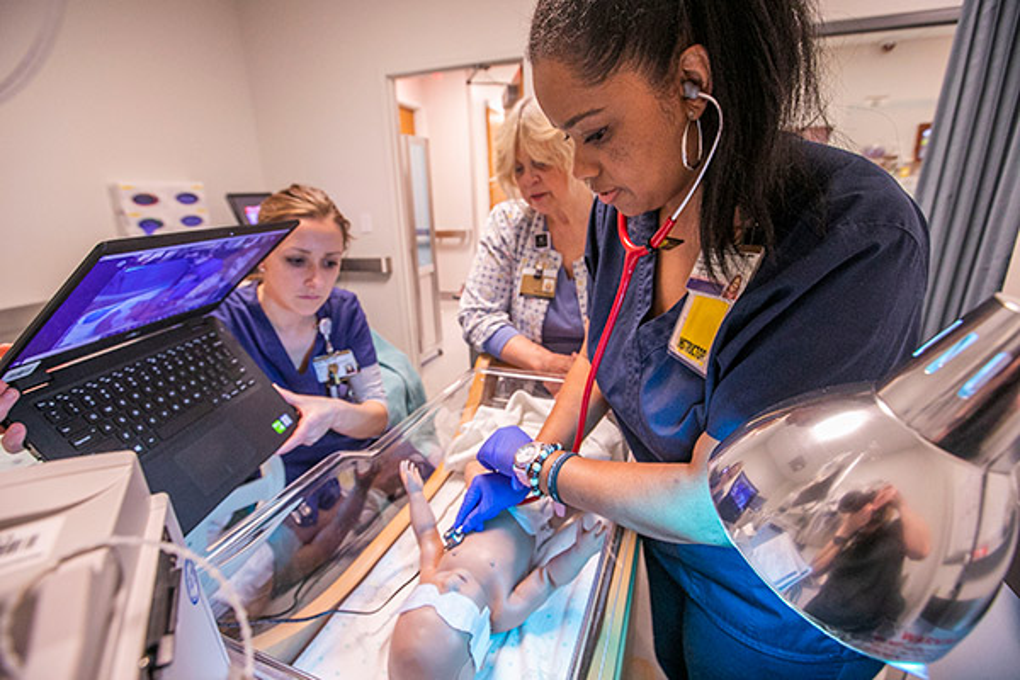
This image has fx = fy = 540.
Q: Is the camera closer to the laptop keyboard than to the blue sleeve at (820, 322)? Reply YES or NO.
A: NO
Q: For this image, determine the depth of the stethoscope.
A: 0.606 meters
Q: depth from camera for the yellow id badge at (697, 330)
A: 0.549 meters
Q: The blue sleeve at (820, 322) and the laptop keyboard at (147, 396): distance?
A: 0.700 meters
